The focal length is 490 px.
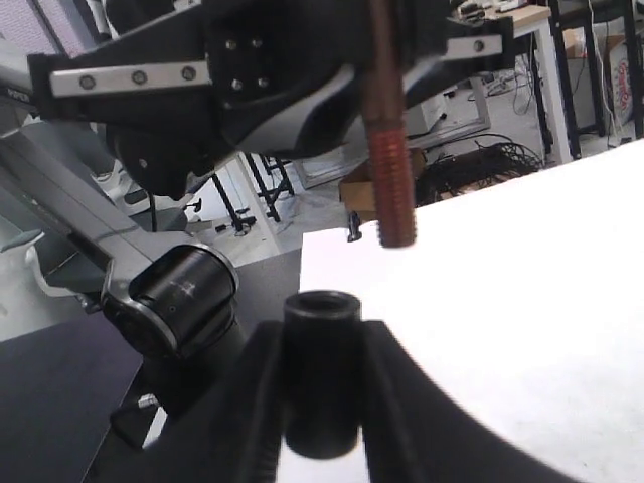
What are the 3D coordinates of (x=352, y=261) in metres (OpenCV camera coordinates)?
(0.040, 0.057, 0.654)

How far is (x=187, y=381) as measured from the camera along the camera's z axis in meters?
0.437

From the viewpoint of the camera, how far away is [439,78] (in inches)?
7.43

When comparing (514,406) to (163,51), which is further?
(514,406)

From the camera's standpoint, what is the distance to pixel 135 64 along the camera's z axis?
6.19 inches

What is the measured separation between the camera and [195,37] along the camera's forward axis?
0.520 feet

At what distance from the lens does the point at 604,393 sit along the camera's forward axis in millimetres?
365

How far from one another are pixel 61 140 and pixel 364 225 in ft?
6.840

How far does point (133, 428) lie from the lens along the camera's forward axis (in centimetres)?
51.2

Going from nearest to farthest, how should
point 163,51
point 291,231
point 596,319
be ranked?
point 163,51 → point 596,319 → point 291,231

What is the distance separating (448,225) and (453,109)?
290.9 centimetres

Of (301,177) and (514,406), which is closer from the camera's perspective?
(514,406)

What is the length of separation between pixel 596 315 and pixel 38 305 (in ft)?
7.397

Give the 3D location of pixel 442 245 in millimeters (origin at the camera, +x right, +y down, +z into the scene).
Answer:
(148, 33, 610)

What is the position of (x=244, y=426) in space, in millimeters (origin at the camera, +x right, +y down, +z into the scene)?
(-12, 31, 73)

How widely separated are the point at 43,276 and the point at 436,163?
177.1 centimetres

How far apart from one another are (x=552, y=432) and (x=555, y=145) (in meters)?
1.756

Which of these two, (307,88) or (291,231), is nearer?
(307,88)

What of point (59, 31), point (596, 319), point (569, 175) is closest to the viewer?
point (596, 319)

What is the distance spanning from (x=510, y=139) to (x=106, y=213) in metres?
2.530

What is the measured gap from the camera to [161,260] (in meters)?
0.441

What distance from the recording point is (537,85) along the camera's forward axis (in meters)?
2.229

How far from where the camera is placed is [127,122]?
0.163 m
